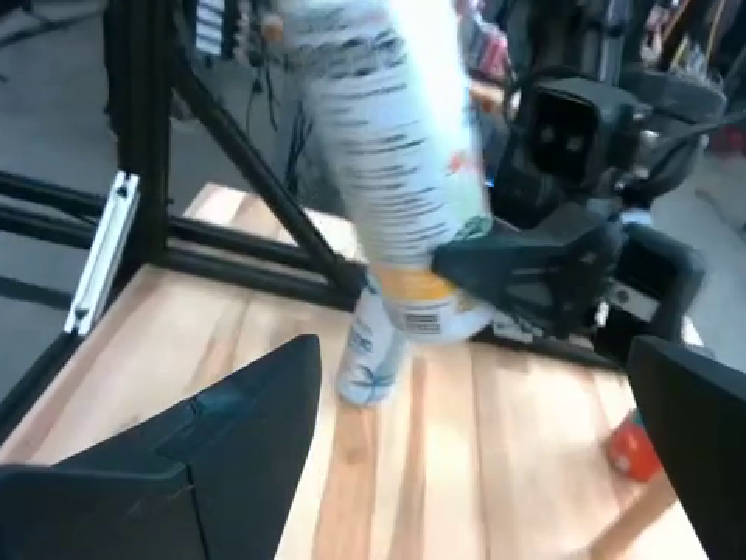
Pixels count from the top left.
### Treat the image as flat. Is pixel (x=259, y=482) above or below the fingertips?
below

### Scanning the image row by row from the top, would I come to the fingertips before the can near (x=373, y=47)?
no

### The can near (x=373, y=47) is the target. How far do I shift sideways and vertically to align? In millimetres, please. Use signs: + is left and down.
(31, -67)

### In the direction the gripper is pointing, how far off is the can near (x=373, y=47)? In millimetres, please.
73

